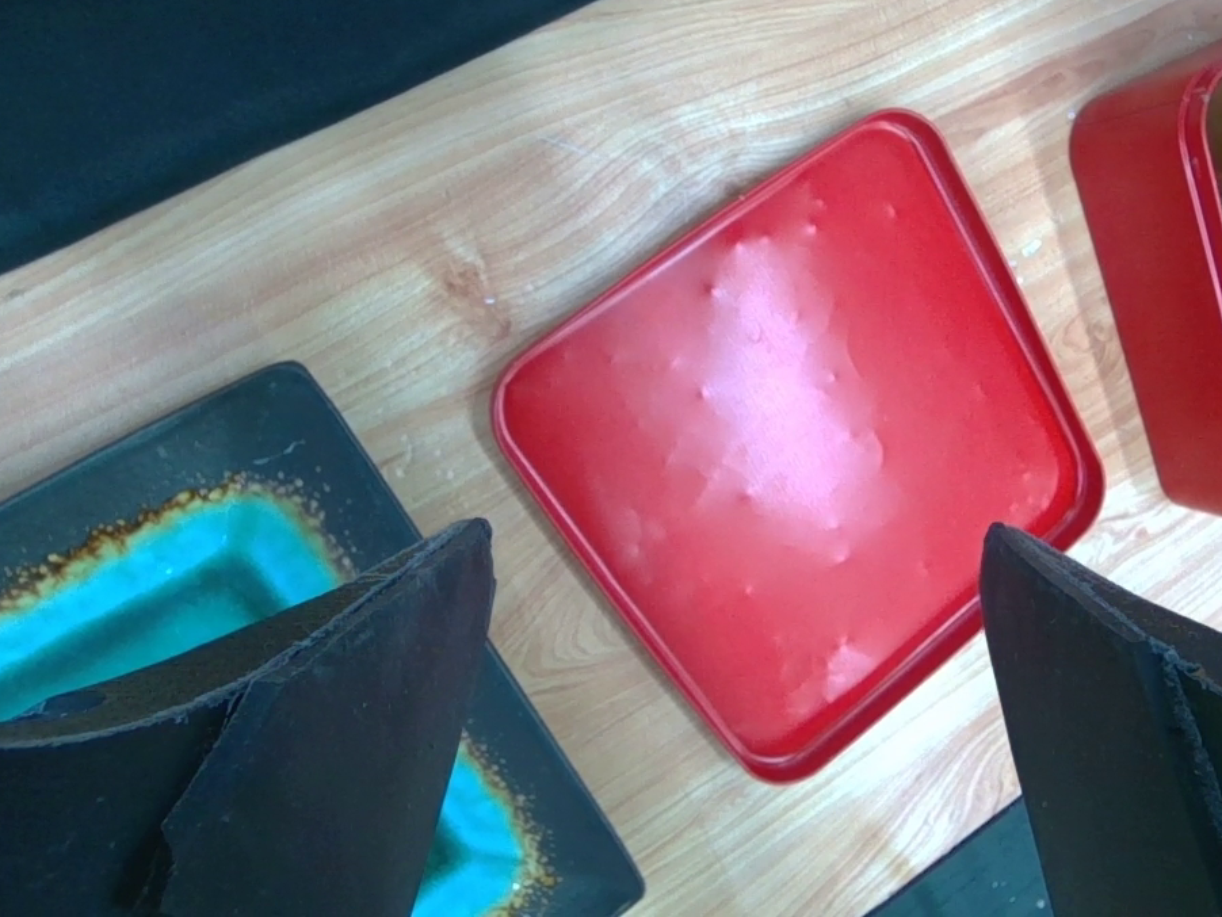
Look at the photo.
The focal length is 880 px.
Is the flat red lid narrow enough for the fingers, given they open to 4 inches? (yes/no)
No.
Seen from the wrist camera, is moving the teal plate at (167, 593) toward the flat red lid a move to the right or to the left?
Right.
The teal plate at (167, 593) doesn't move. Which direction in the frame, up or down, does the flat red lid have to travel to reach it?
Down.
